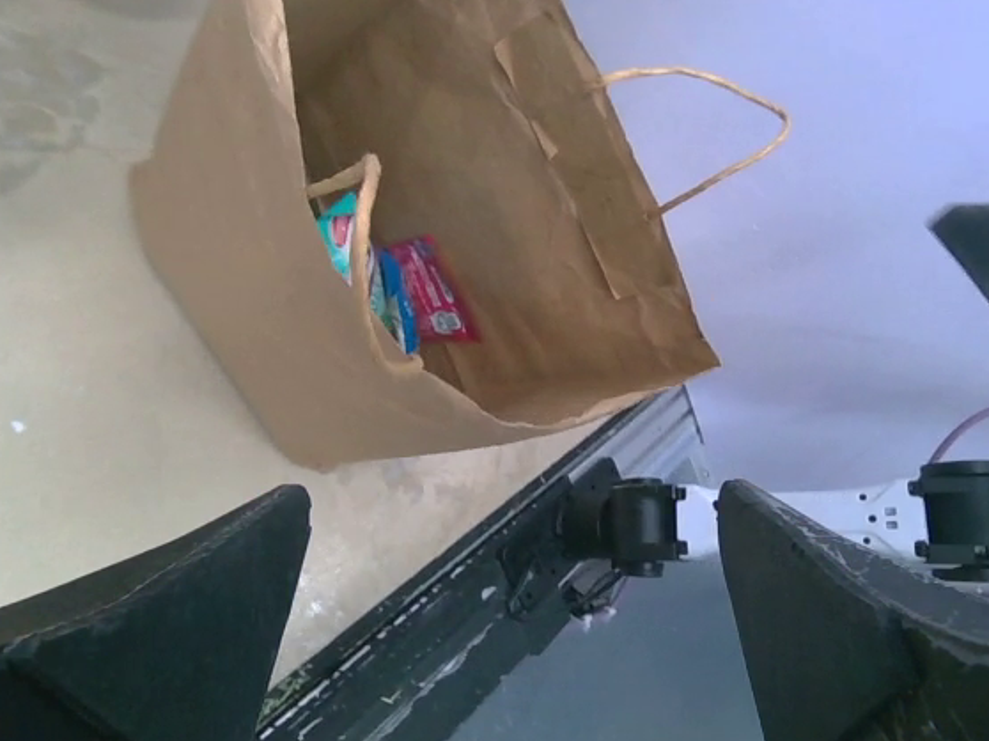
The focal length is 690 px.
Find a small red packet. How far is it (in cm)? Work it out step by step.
Position in the image: (443, 319)
Edges: (413, 240), (451, 342)
Size in the image = sqrt((451 - 413)**2 + (342 - 240)**2) = 109 px
Real size ~ 8.5 cm
Distance from the camera = focal length * real size / size in the image = 690 * 8.5 / 109 = 53.8 cm
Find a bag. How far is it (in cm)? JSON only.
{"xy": [436, 61], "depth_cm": 38.4}
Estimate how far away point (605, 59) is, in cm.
81.2
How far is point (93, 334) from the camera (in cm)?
43.2
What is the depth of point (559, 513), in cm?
70.8
